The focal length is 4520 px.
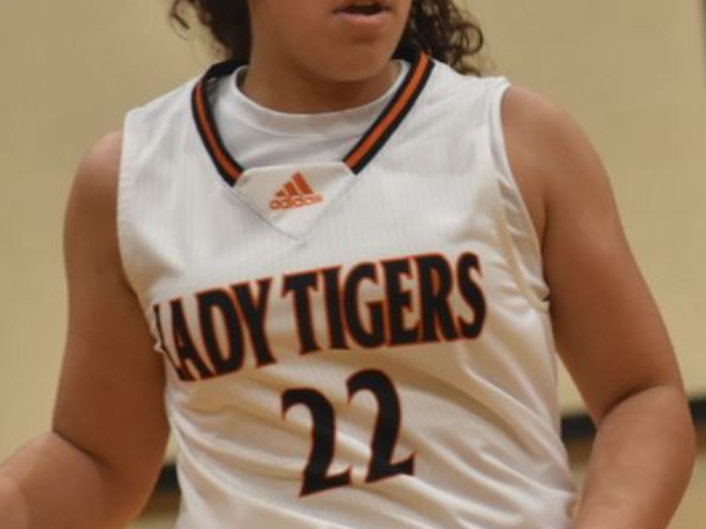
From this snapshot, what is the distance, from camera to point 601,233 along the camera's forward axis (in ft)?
13.5

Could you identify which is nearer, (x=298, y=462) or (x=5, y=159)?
(x=298, y=462)

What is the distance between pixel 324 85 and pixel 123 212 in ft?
0.72

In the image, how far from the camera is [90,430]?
14.6ft

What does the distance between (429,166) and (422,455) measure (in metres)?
0.26

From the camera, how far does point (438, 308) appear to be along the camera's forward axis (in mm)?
3935

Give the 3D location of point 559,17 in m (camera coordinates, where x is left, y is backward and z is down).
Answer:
(-0.84, -18.39, -1.00)

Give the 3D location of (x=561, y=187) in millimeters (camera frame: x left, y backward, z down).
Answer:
(-188, -4073, -69)

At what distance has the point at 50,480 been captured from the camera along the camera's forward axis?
14.5 feet

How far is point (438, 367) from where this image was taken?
396 cm

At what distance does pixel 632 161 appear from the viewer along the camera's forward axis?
60.8 ft

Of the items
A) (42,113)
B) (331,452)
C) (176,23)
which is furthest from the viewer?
(42,113)

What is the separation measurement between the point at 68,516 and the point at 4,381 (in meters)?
13.9

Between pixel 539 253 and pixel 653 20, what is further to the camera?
pixel 653 20

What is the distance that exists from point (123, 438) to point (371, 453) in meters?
0.57

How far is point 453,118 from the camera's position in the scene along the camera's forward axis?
4.08 meters

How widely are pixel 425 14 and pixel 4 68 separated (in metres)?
13.7

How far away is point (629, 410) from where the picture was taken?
13.6ft

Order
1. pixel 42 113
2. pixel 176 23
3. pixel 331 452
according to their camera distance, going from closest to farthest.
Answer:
pixel 331 452
pixel 176 23
pixel 42 113

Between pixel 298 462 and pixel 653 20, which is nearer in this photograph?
pixel 298 462

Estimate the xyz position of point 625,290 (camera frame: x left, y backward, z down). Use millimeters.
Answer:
(-251, -4153, 23)

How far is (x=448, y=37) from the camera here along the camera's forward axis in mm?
4557

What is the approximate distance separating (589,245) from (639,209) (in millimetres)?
14533
